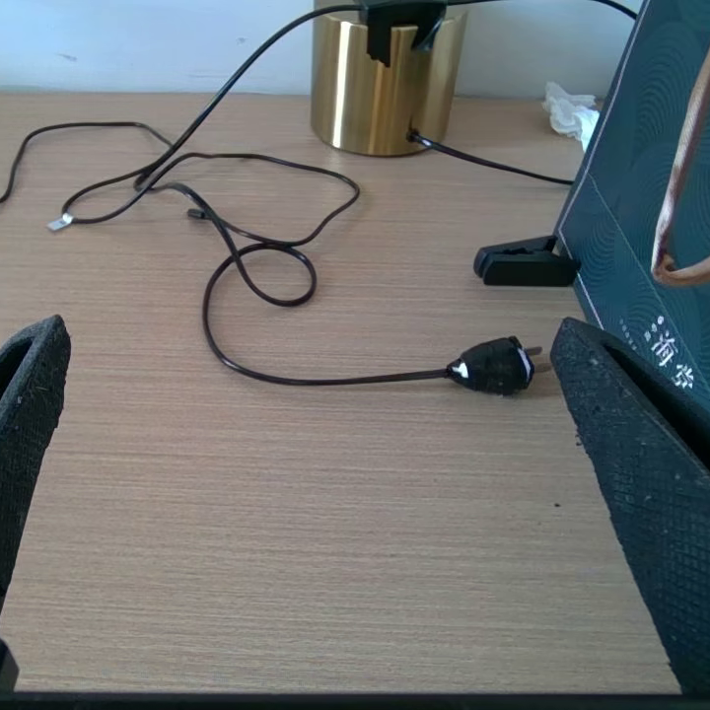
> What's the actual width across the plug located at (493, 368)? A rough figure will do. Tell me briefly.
Close to 29 millimeters.
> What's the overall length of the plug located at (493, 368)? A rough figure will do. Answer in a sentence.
It measures roughly 48 millimeters.
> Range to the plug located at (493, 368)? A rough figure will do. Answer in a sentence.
I'd estimate 345 millimeters.
